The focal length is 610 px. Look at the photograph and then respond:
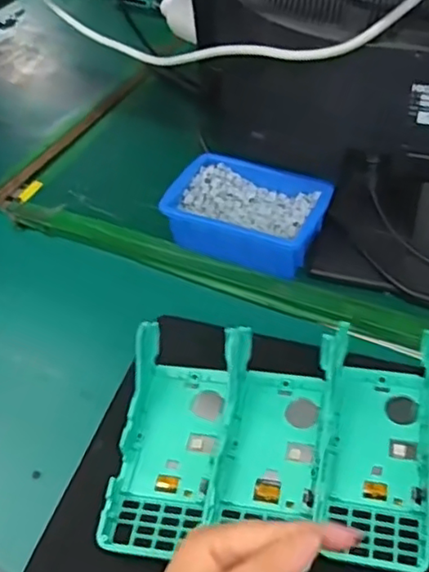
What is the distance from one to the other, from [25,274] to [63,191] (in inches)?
4.60

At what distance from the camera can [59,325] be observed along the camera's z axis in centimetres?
80.3

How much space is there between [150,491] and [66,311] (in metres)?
0.380

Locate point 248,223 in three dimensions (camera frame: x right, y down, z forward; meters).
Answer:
(0.033, -0.060, 0.584)

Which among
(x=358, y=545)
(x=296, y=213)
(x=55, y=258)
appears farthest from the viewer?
(x=55, y=258)

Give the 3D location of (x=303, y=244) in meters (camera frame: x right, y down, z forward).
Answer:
(0.083, -0.038, 0.565)

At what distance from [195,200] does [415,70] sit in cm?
23.6

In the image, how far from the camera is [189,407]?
0.495m

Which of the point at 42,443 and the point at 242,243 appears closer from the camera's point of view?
the point at 242,243

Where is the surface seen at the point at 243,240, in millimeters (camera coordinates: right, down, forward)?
(28, -43, 583)

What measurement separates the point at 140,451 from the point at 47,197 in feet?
1.128

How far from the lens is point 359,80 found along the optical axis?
0.502 meters

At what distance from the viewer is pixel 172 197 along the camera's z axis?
599 millimetres

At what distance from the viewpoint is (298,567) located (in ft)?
1.019

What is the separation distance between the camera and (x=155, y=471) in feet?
1.516

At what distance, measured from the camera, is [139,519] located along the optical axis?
0.441 metres

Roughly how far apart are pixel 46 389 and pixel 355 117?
21.94 inches

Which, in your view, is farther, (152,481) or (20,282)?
(20,282)

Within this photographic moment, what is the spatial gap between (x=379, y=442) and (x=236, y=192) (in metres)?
0.287

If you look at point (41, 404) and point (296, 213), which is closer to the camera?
point (296, 213)

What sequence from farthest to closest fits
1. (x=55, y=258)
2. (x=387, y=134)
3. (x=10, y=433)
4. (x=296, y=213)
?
(x=10, y=433) → (x=55, y=258) → (x=296, y=213) → (x=387, y=134)

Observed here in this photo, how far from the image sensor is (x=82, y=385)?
856 millimetres

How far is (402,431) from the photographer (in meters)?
0.455
